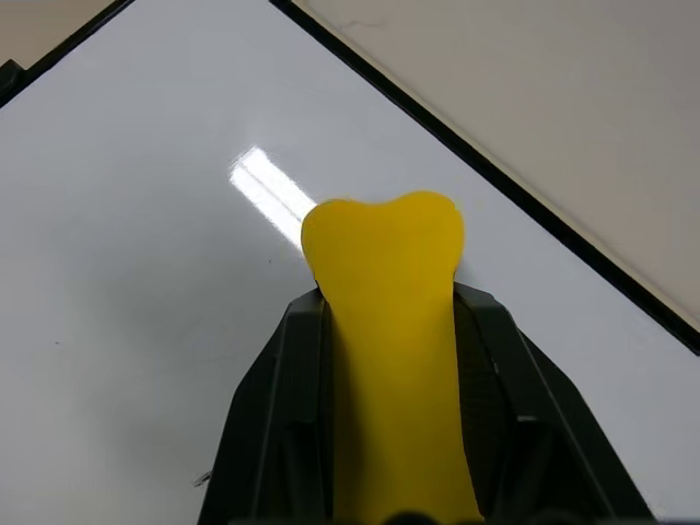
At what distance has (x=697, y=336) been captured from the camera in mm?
99

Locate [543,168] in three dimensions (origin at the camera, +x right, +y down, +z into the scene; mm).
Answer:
(52, -24, 113)

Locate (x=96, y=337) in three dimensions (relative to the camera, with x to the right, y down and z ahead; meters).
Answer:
(-0.064, 0.019, 0.110)

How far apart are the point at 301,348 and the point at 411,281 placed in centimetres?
3.0

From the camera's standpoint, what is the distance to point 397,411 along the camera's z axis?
0.083 m

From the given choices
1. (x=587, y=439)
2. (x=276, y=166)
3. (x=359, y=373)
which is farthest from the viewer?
(x=276, y=166)

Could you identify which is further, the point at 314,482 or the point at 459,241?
the point at 459,241

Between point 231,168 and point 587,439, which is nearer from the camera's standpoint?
point 587,439

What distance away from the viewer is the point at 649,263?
0.105m

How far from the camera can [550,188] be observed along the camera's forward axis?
0.365 feet

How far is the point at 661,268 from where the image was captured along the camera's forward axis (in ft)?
0.342

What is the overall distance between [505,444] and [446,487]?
23 mm

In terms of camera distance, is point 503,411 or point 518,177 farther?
point 518,177

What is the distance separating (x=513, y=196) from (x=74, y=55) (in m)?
0.135

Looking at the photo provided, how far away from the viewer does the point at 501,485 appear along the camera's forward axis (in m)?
0.067

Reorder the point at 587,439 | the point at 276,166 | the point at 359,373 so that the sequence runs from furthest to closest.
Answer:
1. the point at 276,166
2. the point at 359,373
3. the point at 587,439

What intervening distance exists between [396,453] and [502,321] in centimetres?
3.2

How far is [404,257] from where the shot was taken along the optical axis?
0.298 feet

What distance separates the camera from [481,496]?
0.232 feet

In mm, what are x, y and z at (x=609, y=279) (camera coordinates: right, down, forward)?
(64, 4, 104)

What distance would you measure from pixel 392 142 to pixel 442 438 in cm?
7.4

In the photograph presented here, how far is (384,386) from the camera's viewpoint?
0.277 ft

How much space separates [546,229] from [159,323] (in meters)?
0.101
